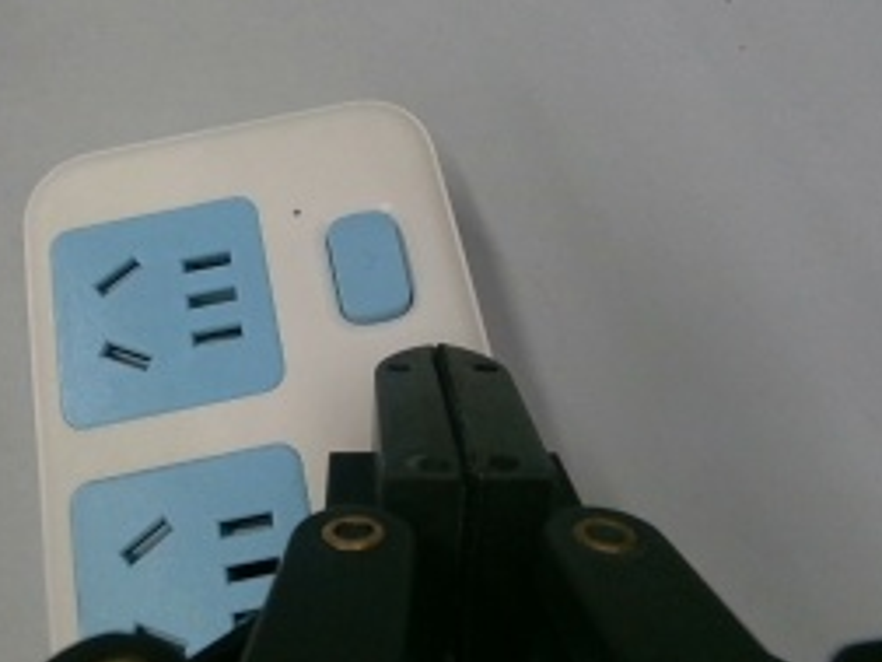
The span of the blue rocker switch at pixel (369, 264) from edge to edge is 1.1 centimeters.
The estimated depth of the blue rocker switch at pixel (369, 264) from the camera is 11.9 centimeters.
